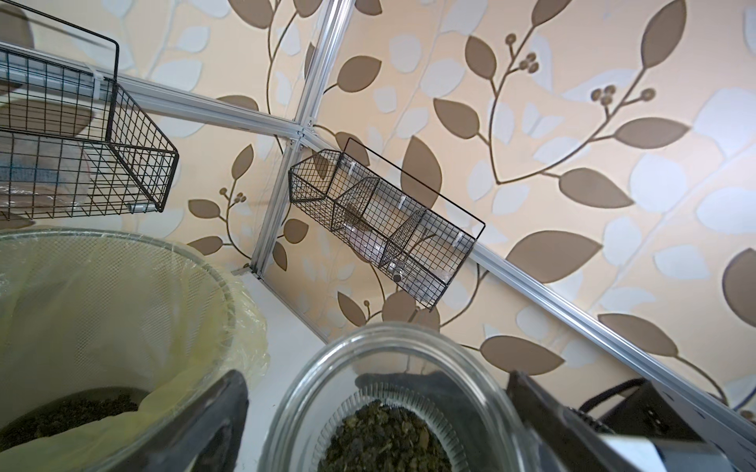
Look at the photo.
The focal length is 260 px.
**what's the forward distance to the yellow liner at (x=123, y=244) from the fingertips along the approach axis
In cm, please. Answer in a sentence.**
For the fingertips to be even with the yellow liner at (x=123, y=244), the arm must advance 22.7 cm.

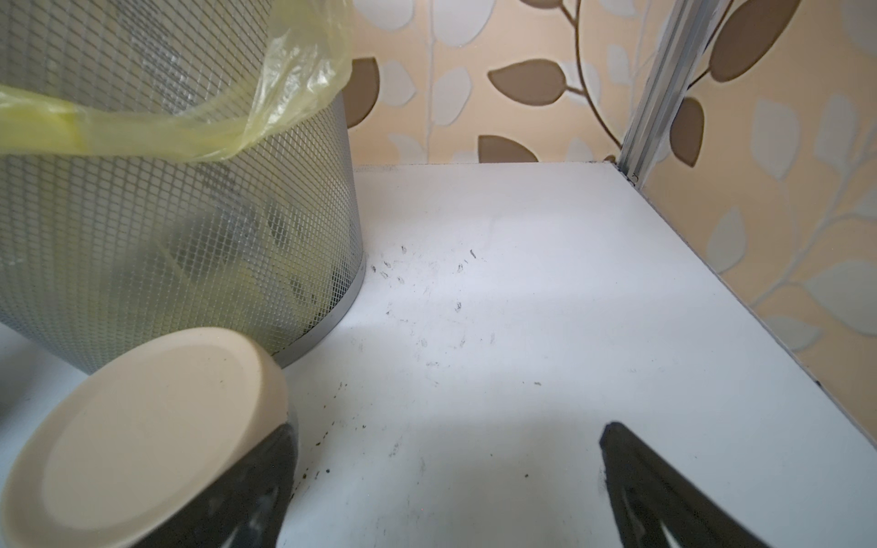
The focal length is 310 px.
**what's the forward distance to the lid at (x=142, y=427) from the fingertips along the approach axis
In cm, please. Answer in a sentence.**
For the fingertips to be even with the lid at (x=142, y=427), the arm must advance 1.5 cm.

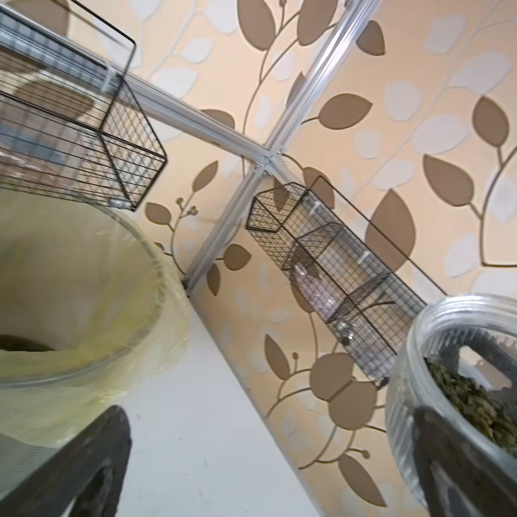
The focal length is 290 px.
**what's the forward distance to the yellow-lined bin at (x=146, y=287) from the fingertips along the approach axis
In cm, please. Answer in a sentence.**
For the fingertips to be even with the yellow-lined bin at (x=146, y=287), the arm must advance 24.4 cm.

